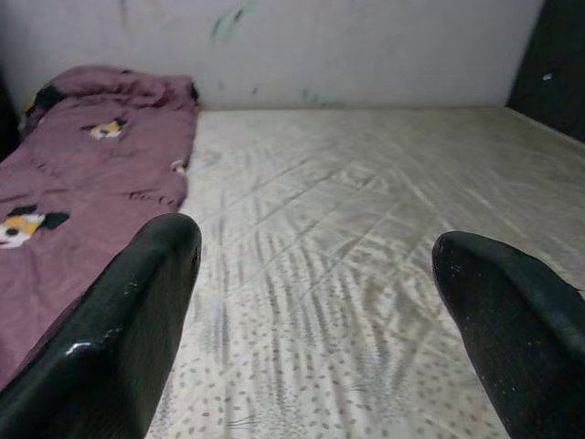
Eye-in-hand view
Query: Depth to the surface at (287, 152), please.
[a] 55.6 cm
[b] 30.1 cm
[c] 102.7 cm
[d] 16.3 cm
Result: c
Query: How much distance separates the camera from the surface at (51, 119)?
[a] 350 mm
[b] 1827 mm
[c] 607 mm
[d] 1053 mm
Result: d
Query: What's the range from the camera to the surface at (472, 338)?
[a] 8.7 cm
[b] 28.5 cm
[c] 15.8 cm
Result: a
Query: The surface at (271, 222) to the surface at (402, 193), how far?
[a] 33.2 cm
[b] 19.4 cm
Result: a
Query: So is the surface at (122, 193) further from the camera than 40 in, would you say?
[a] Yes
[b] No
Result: b
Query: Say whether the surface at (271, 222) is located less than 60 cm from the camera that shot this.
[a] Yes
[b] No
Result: b
